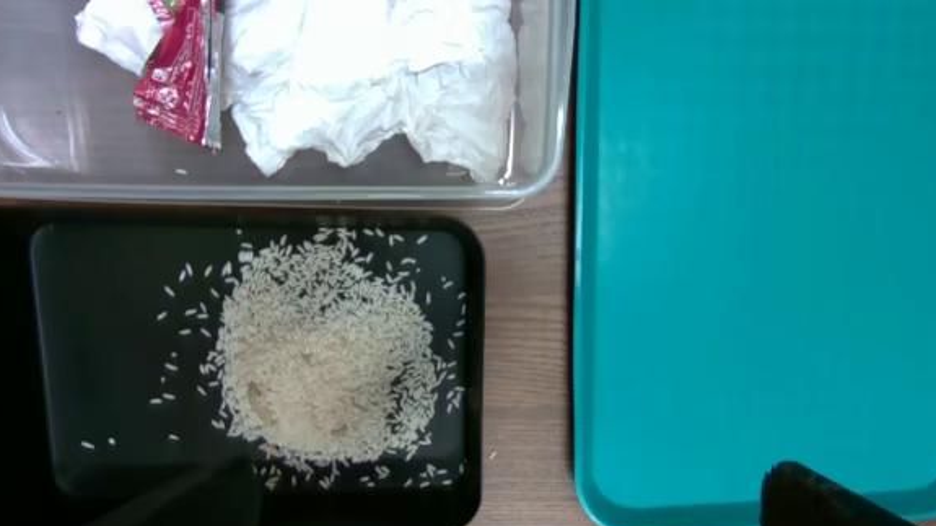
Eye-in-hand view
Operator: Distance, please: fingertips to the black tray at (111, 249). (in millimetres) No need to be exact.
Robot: About 318 mm
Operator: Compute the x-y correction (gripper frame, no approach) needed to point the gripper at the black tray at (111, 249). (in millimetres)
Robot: Left: 233 mm / down: 38 mm
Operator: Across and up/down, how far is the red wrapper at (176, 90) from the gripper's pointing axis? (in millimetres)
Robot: Left: 161 mm / up: 50 mm
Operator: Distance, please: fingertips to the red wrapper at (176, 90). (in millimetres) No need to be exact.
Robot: About 260 mm
